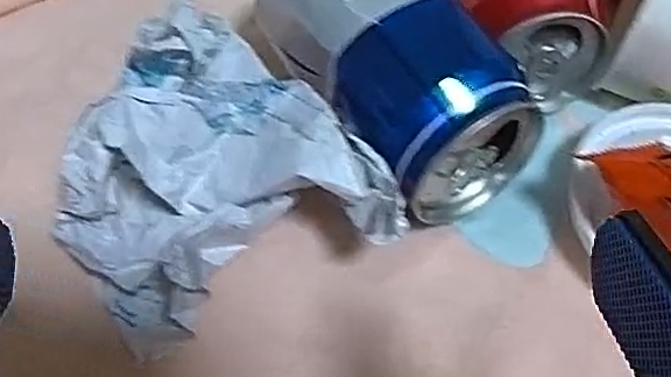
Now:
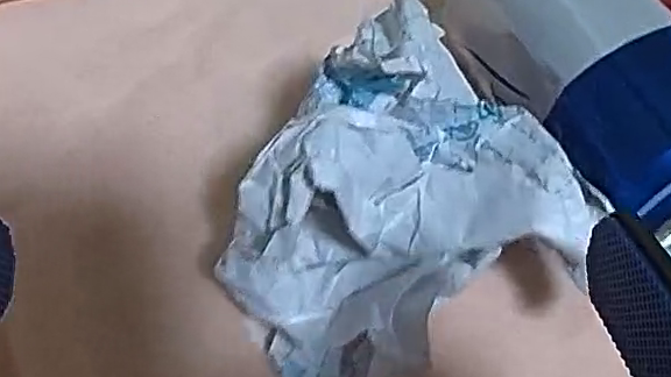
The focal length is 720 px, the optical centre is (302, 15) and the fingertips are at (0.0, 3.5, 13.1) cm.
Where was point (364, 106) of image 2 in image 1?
[154, 85]
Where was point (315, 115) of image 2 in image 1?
[112, 95]
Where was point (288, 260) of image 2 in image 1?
[109, 219]
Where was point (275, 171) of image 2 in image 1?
[85, 143]
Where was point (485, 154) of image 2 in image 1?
[268, 120]
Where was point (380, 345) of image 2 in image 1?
[182, 281]
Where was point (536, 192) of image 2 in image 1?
[300, 142]
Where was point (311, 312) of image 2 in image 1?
[134, 263]
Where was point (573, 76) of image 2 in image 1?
[343, 48]
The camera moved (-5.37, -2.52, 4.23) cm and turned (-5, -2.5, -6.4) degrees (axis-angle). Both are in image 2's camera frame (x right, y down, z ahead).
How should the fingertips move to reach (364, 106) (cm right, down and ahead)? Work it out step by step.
Same point in image 1: (154, 85)
Lens distortion: small
With the camera's turn undone = (154, 85) rotated by (5, 2.5, 6.4) degrees = (184, 7)
Parallax in x = 184 - 364 = -180 px
Pixels from centre = 184 - 302 = -118 px
Depth = (focal length * move right - pixels from centre * move ahead) / parallax = (720 * (-5.37) - (-118) * 4.23) / (-180) = (-3866.4 - (-499.14)) / (-180) = -3367.26 / (-180) = 18.7 cm
Right of the camera = (x - centre x) * depth / focal length = (364 - 302) * 18.7 / 720 = 1.6 cm
Down from the camera = (y - centre y) * depth / focal length = (106 - 15) * 18.7 / 720 = 2.4 cm
Offset = (right, down, depth) - fingertips = (1.6, 2.4, 18.7) - (0.0, 3.5, 13.1) = (1.6, -1.1, 5.6) cm
Between the fingers? no
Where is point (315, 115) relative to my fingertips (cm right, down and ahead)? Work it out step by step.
Same point in image 1: (112, 95)
Lens distortion: small
With the camera's turn undone = (112, 95) rotated by (5, 2.5, 6.4) degrees = (142, 12)
Parallax in x = 142 - 315 = -173 px
Pixels from centre = 142 - 302 = -160 px
Depth = (focal length * move right - pixels from centre * move ahead) / parallax = (720 * (-5.37) - (-160) * 4.23) / (-173) = (-3866.4 - (-676.8)) / (-173) = -3189.6 / (-173) = 18.4 cm
Right of the camera = (x - centre x) * depth / focal length = (315 - 302) * 18.4 / 720 = 0.3 cm
Down from the camera = (y - centre y) * depth / focal length = (115 - 15) * 18.4 / 720 = 2.6 cm
Offset = (right, down, depth) - fingertips = (0.3, 2.6, 18.4) - (0.0, 3.5, 13.1) = (0.3, -0.9, 5.3) cm
Between the fingers? no
